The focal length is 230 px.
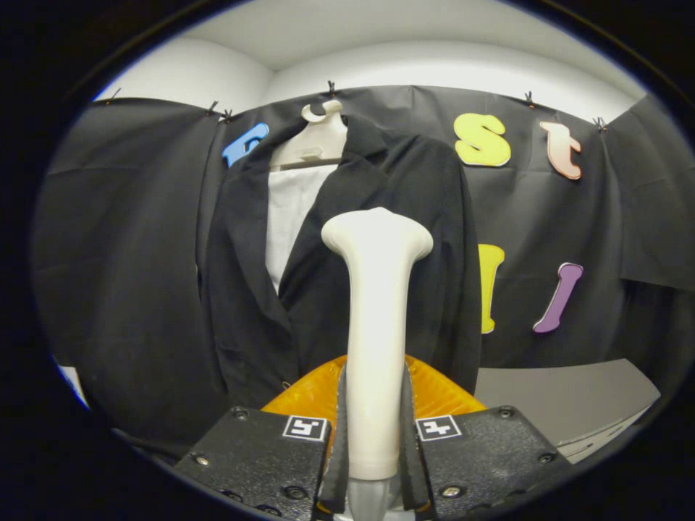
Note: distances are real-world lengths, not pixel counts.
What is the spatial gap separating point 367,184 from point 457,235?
0.399ft

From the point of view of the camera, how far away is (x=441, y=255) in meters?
0.24

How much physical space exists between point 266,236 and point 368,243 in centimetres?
20.4

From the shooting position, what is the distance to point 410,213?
242 mm

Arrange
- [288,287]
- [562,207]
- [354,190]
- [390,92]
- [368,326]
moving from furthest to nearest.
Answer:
[390,92] > [562,207] > [288,287] > [354,190] > [368,326]

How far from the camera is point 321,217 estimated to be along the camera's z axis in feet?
0.81

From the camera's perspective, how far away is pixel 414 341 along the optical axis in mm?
233

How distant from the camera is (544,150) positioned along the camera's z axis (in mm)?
483

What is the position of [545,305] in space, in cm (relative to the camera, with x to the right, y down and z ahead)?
(63.1, 16.6, 53.5)

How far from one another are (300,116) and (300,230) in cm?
24.7

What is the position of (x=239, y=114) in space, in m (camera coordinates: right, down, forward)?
(-0.590, -0.850, 0.860)

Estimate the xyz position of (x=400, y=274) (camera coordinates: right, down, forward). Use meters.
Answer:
(0.031, 0.009, 0.133)

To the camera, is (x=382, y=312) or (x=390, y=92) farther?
(x=390, y=92)

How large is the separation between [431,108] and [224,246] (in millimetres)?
818

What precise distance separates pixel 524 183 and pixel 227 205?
2.570 ft

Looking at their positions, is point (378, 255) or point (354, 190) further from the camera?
point (354, 190)

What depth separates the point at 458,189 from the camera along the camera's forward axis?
0.824 feet

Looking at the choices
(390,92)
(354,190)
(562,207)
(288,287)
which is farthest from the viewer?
(390,92)

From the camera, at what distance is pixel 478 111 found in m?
0.56

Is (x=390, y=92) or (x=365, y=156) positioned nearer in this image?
(x=365, y=156)

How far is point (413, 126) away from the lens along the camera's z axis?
0.64m

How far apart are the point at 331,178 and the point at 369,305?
19.2 centimetres

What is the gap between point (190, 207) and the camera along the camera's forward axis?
820 millimetres
